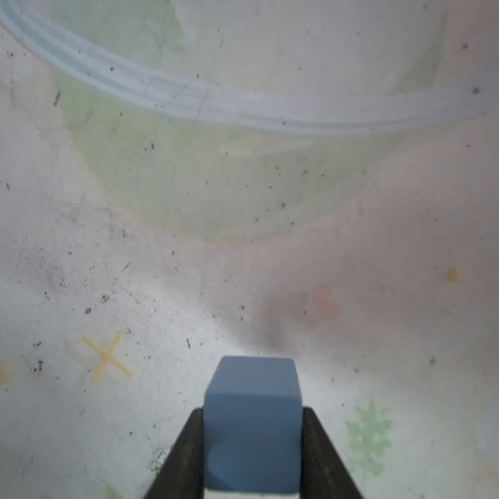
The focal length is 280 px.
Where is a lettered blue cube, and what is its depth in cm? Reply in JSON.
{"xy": [253, 396], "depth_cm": 8.5}
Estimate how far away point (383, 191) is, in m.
0.133
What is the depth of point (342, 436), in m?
0.138
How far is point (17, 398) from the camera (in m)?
0.158
